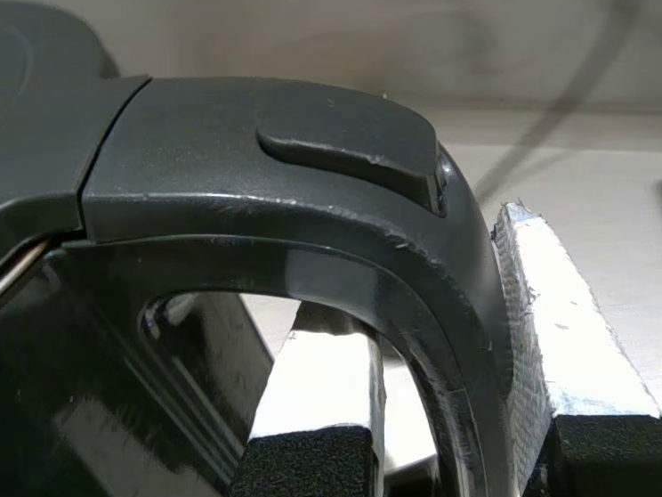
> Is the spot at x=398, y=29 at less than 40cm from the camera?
No.
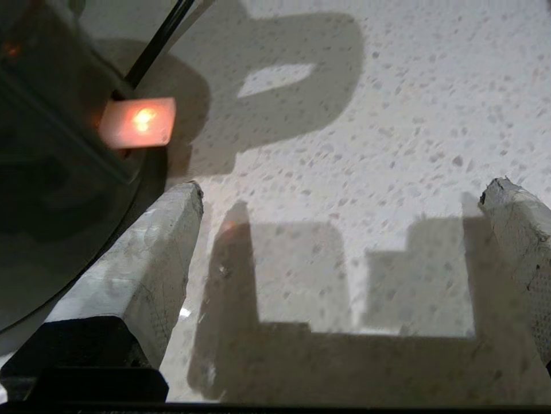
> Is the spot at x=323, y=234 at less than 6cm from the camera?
No.
